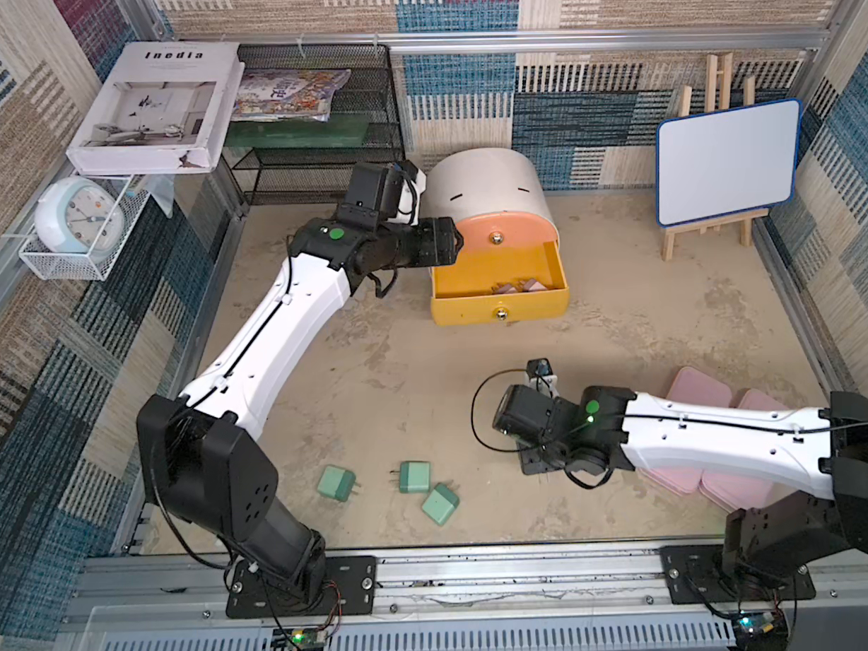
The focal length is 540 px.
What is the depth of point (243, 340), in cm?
48.3
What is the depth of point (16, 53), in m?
0.673
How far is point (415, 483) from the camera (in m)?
0.820
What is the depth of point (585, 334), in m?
1.007
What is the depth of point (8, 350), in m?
0.656
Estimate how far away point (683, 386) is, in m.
0.912
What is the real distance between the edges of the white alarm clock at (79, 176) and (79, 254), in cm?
9.7
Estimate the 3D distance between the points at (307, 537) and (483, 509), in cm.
27.8
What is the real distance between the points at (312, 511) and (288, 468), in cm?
8.1
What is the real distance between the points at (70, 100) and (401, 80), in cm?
52.6
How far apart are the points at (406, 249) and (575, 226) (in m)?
0.584
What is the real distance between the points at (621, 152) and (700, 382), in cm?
52.8
